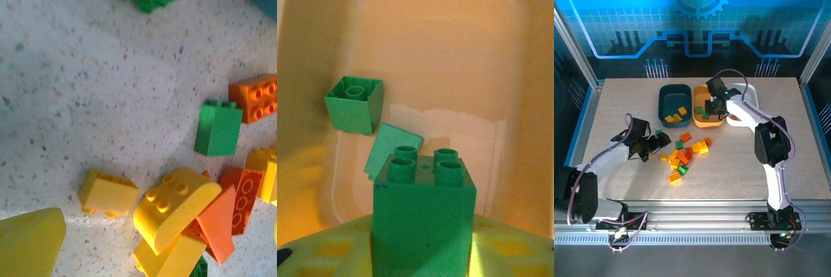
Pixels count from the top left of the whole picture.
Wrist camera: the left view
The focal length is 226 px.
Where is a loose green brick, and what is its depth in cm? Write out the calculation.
Pixel: (218, 128)
Endpoints: (214, 155), (222, 102)
Apparent size = sqrt((222 - 214)^2 + (155 - 102)^2) = 54 px
Physical size: about 4.4 cm
Distance = focal length * physical size / apparent size = 226 * 4.4 / 54 = 18.4 cm
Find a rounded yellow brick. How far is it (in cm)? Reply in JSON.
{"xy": [174, 205], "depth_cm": 14.6}
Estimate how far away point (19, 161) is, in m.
0.119
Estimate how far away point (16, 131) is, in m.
0.115
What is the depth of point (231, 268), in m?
0.255
